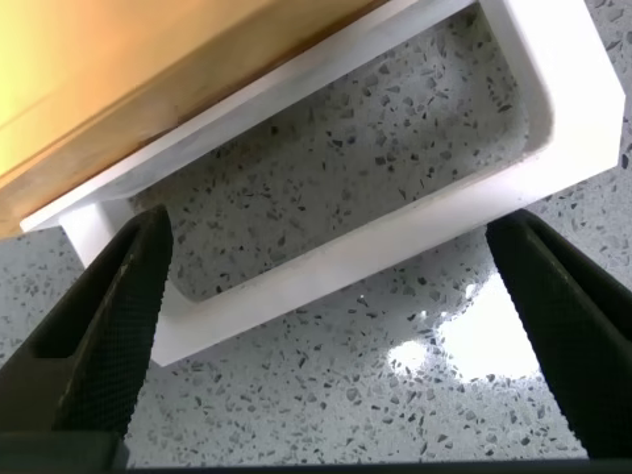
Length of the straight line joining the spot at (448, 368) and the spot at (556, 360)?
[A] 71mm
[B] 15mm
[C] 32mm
[A]
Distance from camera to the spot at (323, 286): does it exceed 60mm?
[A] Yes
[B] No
[A]
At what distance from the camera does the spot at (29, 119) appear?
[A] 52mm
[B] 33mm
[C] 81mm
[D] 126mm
[C]
